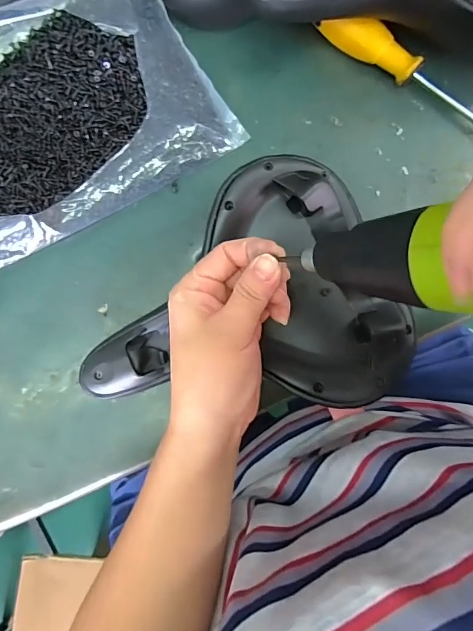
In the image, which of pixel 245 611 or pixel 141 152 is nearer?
pixel 245 611

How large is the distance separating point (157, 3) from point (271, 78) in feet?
0.43

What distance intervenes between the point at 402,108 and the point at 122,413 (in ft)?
1.21

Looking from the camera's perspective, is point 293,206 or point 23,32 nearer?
point 293,206

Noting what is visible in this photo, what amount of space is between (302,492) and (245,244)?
6.91 inches

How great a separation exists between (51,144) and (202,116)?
0.15m

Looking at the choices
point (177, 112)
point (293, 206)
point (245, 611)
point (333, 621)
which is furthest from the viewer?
point (177, 112)

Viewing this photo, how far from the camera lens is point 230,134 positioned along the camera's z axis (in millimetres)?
359

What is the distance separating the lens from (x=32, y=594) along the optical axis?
60.2cm

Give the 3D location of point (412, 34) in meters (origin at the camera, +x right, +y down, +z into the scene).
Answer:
(0.148, -0.240, 0.337)

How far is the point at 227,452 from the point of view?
0.26 meters

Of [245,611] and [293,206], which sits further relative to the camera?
[293,206]

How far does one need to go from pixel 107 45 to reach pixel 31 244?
7.86 inches

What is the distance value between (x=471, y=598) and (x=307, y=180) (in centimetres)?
24.9

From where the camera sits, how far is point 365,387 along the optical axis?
0.31 m

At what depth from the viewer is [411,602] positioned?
18.6cm

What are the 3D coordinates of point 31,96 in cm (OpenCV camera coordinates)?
(-19.7, -20.9, 35.0)

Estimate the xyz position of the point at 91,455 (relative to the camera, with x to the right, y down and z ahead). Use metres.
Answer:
(-0.131, 0.121, 0.374)

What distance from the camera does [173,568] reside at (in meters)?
0.26

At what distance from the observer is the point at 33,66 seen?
34.9 cm

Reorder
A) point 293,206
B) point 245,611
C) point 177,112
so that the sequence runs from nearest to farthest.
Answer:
point 245,611 < point 293,206 < point 177,112

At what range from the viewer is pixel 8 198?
0.35m

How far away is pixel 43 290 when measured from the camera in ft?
1.24
